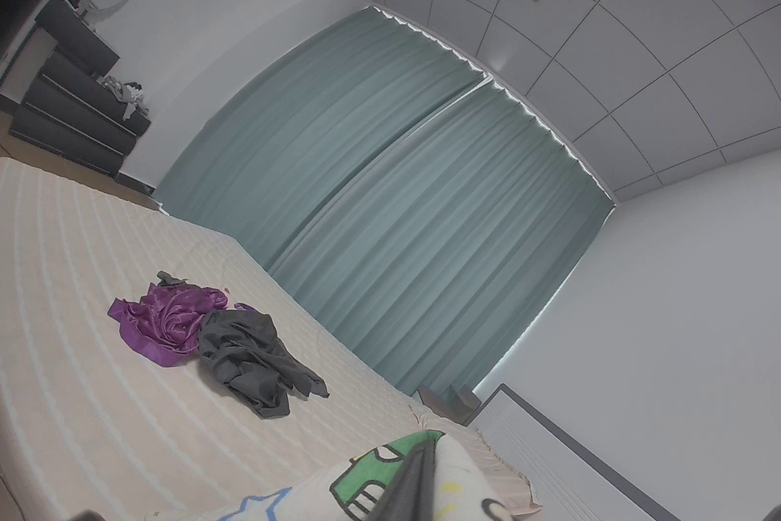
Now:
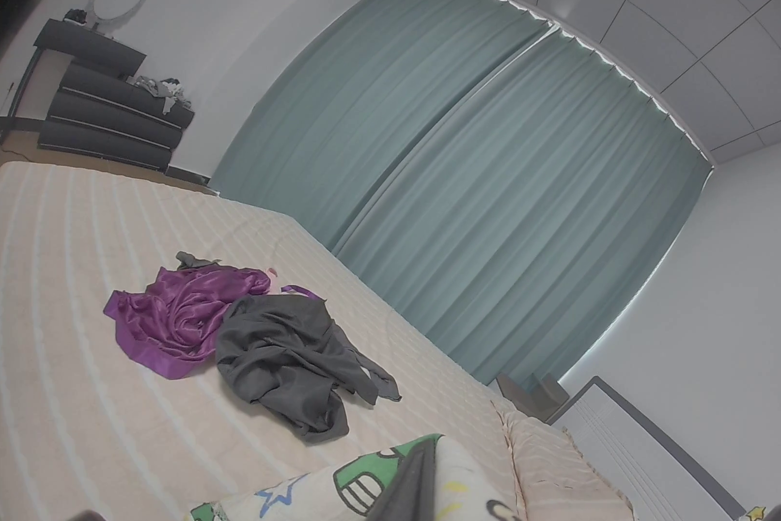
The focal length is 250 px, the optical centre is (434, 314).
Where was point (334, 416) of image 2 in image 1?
[279, 399]
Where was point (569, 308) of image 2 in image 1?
[479, 327]
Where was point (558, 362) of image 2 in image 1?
[472, 375]
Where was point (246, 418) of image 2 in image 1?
[218, 397]
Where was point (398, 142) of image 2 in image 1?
[336, 175]
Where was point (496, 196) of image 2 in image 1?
[418, 229]
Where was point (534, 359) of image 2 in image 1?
[451, 372]
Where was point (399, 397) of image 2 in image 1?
[327, 394]
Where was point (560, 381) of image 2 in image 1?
[474, 391]
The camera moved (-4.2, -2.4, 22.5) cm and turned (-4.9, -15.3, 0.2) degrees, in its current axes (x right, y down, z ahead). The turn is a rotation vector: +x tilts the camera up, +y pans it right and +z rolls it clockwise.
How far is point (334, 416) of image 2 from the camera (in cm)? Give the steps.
Same point in image 1: (279, 399)
Lens distortion: too large to triangulate
Estimated depth ≈ 40.9 cm
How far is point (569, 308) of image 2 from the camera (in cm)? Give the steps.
Same point in image 1: (479, 327)
Lens distortion: too large to triangulate
Estimated depth ≈ 153.6 cm
